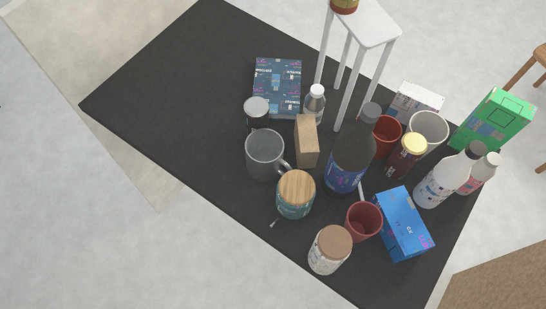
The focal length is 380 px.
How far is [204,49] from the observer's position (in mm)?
1024

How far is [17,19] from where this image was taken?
2.294 feet

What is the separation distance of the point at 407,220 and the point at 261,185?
12.44 inches

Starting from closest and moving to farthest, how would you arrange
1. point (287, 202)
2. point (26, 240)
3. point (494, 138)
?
point (287, 202)
point (494, 138)
point (26, 240)

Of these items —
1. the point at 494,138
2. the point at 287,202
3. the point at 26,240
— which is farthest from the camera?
the point at 26,240

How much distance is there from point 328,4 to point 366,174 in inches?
14.96

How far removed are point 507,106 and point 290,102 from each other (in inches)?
18.06

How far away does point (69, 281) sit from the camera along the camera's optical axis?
1547mm

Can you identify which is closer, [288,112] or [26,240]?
[288,112]

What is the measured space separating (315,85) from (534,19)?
7.274 feet

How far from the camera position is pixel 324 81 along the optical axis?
983mm

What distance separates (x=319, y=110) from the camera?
33.05 inches

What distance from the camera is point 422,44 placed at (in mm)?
2180

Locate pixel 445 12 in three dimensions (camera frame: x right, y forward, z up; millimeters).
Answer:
(1060, 2304, 870)

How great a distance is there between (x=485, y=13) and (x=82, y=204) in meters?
2.50

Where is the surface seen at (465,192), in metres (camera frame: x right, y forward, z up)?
(0.424, 0.829, -0.083)

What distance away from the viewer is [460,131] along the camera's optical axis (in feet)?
2.77

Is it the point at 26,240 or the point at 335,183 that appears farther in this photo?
the point at 26,240

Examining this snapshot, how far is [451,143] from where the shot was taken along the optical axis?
2.927ft

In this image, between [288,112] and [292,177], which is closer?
[292,177]

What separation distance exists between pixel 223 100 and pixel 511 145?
162.6 cm

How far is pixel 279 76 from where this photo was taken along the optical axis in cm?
95.9

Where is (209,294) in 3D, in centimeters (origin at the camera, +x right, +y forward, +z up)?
(-25.9, 153.6, -57.3)
